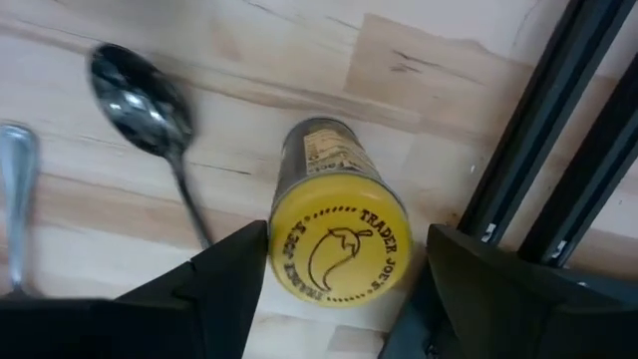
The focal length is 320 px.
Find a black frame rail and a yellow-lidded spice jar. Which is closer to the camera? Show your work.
Black frame rail: at (585, 165), depth ≈ 20.8 cm
Yellow-lidded spice jar: at (337, 239), depth ≈ 10.3 cm
Depths: 10.3 < 20.8
Answer: yellow-lidded spice jar
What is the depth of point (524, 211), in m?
0.229
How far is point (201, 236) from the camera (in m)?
0.221
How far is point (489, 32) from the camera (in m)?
0.183
